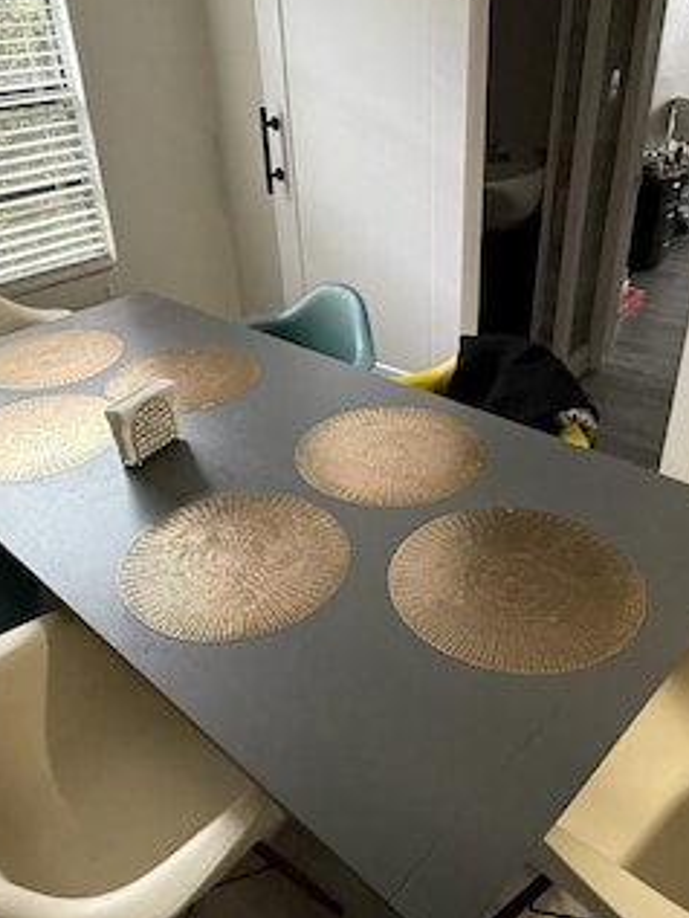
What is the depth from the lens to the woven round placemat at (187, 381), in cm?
167.8
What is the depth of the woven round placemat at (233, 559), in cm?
108.1
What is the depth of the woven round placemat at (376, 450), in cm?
131.9
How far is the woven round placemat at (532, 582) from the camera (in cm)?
100.8
